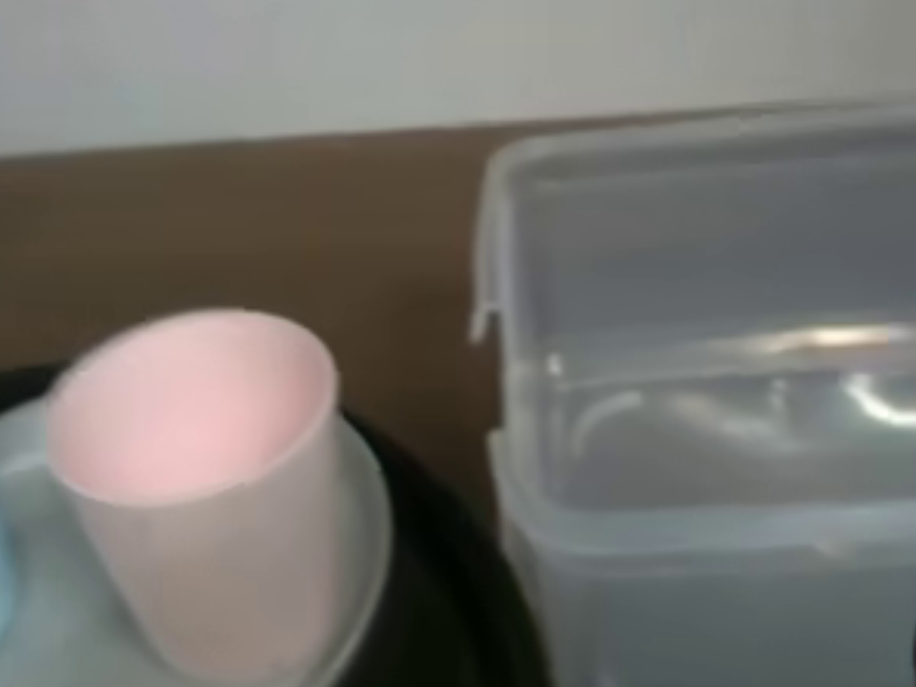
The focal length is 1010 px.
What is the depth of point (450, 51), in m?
0.615
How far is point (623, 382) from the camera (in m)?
0.385
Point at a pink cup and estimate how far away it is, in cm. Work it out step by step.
Location: (190, 422)
Opposite edges: (186, 315), (208, 679)
Size in pixels = sqrt((208 - 186)^2 + (679 - 315)^2) = 365 px
Actual size ≈ 10.5 cm
Distance = focal length * actual size / size in pixels = 1010 * 10.5 / 365 = 29.1 cm
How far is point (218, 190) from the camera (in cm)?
59.6
